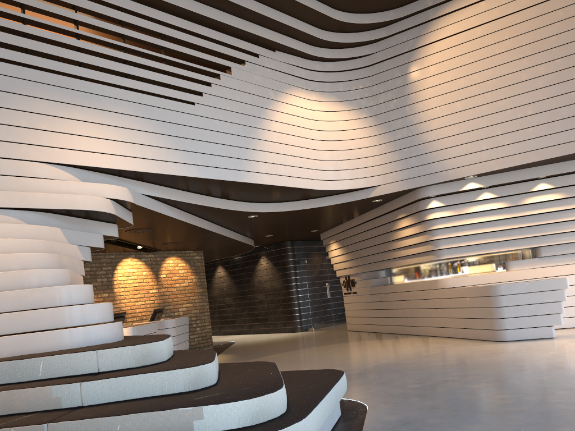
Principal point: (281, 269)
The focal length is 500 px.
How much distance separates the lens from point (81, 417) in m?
2.97

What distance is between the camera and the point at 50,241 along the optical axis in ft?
16.8

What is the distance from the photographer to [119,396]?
330 centimetres

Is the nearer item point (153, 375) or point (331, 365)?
point (153, 375)

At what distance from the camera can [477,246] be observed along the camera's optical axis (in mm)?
8808

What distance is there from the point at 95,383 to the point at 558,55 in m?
7.76

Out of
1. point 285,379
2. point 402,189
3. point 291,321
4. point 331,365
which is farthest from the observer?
point 291,321

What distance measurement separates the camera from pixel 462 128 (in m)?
8.07

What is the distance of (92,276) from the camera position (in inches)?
423

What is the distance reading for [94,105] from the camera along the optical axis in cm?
588

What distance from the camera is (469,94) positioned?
8.01 meters

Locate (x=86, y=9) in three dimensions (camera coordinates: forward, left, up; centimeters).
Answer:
(603, 238, 316)

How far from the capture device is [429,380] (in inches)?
217

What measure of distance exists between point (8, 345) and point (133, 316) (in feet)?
25.0

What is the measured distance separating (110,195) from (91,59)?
5.40ft

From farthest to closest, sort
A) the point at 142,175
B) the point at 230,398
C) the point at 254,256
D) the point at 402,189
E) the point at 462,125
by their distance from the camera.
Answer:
1. the point at 254,256
2. the point at 402,189
3. the point at 462,125
4. the point at 142,175
5. the point at 230,398

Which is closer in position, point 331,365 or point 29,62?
point 29,62

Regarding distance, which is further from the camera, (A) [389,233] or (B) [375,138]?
(A) [389,233]

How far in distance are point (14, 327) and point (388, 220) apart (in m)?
7.57

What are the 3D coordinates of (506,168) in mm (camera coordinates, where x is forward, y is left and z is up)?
(7809, -3540, 1584)

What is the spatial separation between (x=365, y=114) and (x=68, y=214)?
5.54 meters

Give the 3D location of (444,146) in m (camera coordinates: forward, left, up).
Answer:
(8.23, -2.70, 2.03)

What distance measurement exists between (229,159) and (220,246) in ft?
17.1
